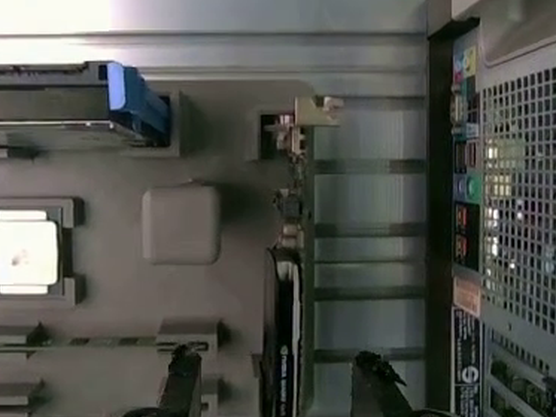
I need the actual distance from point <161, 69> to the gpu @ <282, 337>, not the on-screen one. 18.0 cm
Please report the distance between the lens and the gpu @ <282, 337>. 28.9 cm
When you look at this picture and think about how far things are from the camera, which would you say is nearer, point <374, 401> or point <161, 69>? point <374, 401>
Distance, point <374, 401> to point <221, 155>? 25.0 cm
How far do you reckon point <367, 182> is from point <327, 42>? 9.1 cm
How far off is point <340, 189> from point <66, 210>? 16.7 cm
